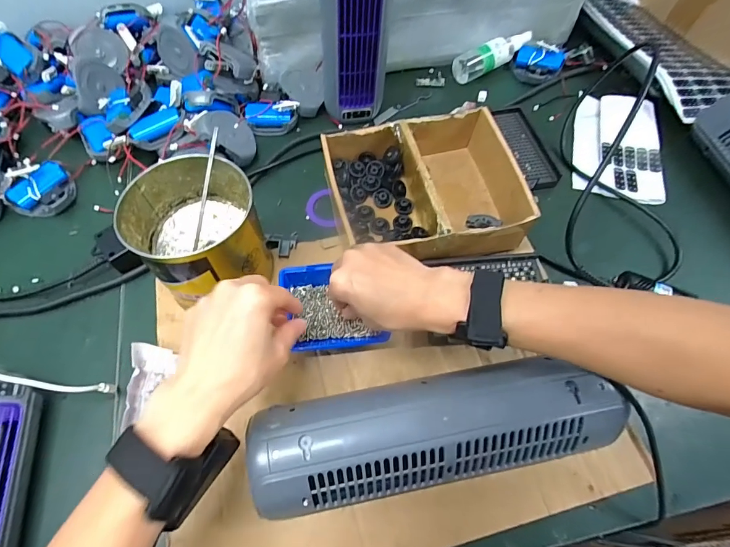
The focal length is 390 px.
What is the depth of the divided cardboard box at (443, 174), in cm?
45.6
